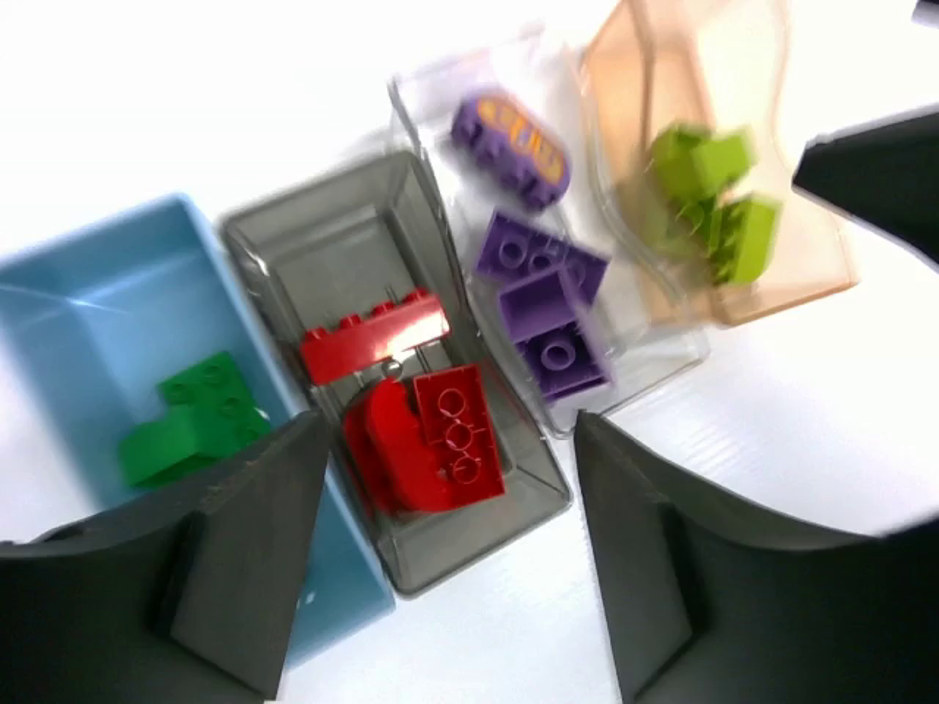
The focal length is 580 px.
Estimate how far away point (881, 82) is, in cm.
35.3
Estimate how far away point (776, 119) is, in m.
0.334
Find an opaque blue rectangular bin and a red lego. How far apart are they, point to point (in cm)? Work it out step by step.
Opaque blue rectangular bin: at (109, 308), depth ≈ 25.3 cm
Red lego: at (392, 329), depth ≈ 25.0 cm
Gap in the image plane ≈ 12.7 cm
Depth gap = 25.3 - 25.0 = 0.3 cm
Total distance = sqrt(gap in the image plane^2 + depth gap^2) = sqrt(12.7^2 + 0.3^2) = 12.7 cm
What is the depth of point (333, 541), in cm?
26.6
